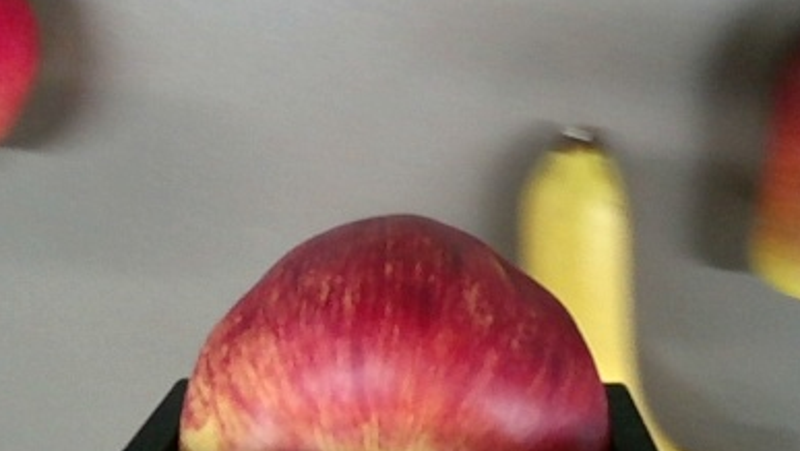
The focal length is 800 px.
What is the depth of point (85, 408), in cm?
34.4
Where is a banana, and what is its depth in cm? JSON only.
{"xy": [575, 214], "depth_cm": 28.4}
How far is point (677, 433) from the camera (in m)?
0.339
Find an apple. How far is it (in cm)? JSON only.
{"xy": [395, 435], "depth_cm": 11.4}
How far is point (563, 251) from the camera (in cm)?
28.6
